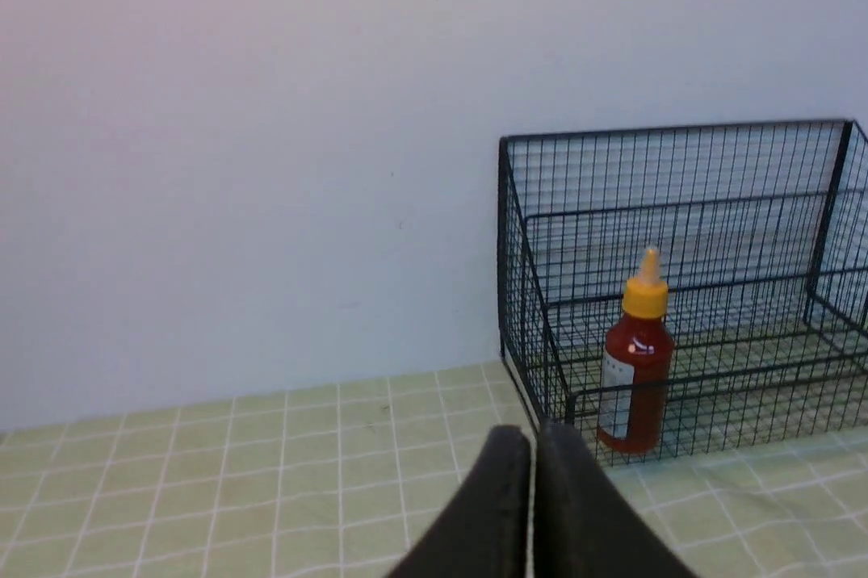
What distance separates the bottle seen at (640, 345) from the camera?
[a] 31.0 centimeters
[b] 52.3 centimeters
b
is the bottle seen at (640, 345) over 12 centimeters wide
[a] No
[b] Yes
a
